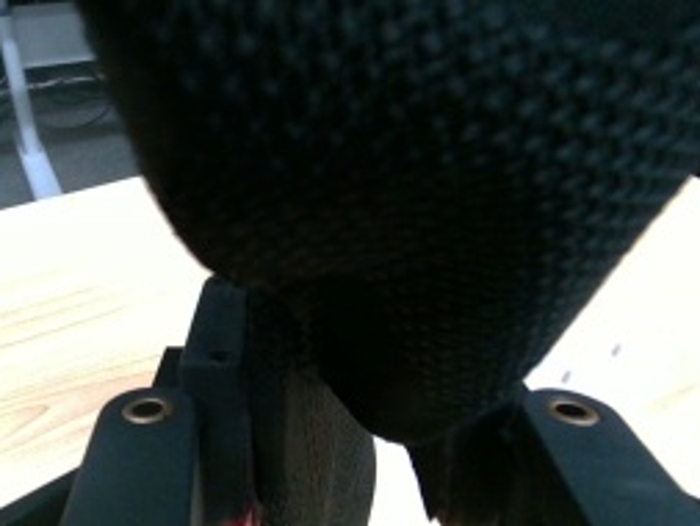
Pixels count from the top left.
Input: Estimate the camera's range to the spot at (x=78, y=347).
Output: 30.2 centimetres
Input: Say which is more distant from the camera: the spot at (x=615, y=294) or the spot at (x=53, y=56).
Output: the spot at (x=53, y=56)
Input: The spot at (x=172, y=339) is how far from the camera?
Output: 31.7 centimetres
